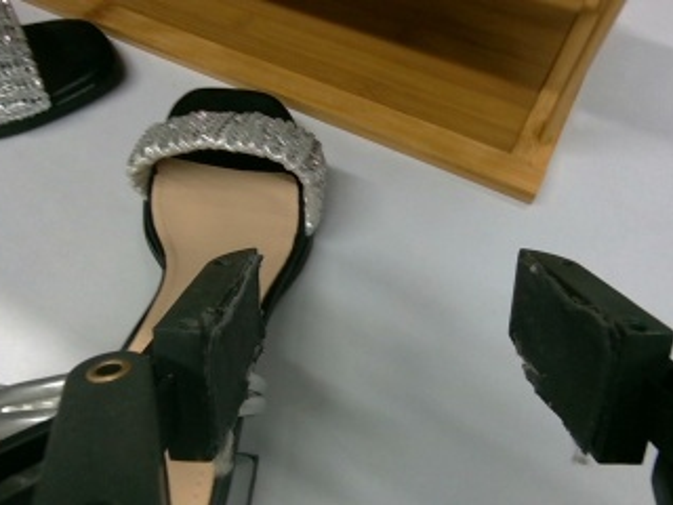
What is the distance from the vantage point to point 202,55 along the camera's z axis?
0.965 ft

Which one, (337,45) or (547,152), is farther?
(337,45)

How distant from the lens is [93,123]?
0.278 meters

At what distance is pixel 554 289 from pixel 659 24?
0.333 metres

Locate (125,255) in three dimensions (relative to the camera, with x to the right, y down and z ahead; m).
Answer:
(-0.106, 0.002, 0.232)

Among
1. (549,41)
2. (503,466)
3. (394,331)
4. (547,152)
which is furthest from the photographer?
(549,41)

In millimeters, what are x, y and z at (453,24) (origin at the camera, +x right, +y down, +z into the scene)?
(80, -155, 308)

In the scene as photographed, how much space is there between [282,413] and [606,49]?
30.4cm

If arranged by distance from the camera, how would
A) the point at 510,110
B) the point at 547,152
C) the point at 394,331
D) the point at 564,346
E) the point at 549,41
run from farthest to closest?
1. the point at 549,41
2. the point at 510,110
3. the point at 547,152
4. the point at 394,331
5. the point at 564,346

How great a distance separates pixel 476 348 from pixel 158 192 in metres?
0.171

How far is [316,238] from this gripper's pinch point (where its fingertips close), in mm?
124

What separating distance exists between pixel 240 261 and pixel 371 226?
0.148 m

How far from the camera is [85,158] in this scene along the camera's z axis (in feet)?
0.865

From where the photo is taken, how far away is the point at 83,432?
56mm

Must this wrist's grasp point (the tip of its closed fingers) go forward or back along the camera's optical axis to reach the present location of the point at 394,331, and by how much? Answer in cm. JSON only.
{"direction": "forward", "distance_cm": 9.7}

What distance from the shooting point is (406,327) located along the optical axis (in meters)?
0.210

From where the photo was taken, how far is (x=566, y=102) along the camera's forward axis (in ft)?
0.801

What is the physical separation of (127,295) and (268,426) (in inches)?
3.69

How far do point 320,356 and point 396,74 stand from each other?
0.182 meters

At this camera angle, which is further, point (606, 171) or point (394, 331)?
point (606, 171)

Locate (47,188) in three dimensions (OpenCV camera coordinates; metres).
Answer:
(-0.160, -0.035, 0.255)

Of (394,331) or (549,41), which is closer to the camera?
(394,331)

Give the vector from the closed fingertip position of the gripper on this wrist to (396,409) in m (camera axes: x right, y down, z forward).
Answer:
(0.014, 0.060, 0.080)

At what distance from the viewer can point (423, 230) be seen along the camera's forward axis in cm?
23.4

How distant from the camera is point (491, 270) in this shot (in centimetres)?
22.2

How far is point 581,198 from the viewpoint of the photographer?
241 mm

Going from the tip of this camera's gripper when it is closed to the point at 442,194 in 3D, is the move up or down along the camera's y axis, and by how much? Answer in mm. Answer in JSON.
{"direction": "up", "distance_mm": 37}
